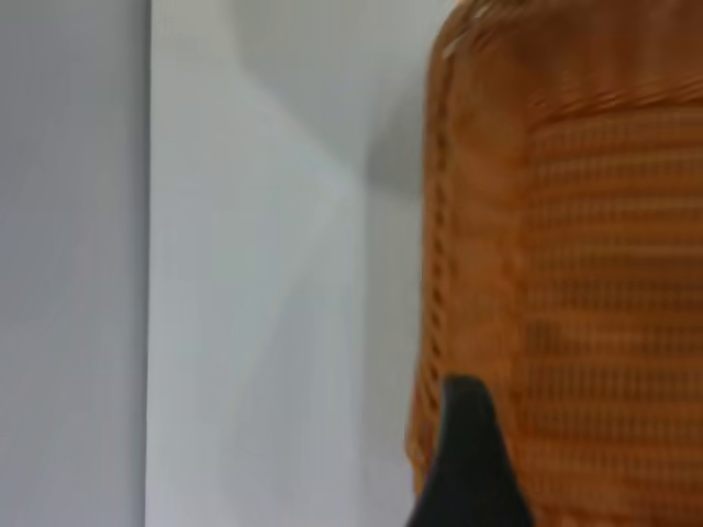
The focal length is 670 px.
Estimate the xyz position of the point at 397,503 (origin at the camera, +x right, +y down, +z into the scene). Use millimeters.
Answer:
(23, 140, 409)

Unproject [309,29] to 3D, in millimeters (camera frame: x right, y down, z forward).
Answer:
(-32, -157, 436)

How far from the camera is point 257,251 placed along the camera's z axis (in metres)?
0.46

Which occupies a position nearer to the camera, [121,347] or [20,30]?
[20,30]

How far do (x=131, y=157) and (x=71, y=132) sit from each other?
0.179ft

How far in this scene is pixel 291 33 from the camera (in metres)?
0.44

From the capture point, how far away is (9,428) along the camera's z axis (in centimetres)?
39.3

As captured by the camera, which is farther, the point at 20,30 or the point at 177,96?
the point at 177,96

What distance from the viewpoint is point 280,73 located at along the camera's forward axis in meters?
0.45

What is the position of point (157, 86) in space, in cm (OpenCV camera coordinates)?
(-14.4, -13.3, 48.6)

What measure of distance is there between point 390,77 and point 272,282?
154 millimetres

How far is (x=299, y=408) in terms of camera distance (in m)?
0.45

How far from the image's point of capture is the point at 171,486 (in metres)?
0.49

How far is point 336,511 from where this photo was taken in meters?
0.43

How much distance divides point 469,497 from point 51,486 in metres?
0.41

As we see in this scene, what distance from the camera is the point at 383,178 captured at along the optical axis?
0.41 m

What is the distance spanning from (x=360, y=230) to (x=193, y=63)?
17.9cm

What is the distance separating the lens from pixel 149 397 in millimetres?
492

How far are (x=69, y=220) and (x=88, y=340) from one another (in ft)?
0.27

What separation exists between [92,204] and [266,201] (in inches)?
4.39
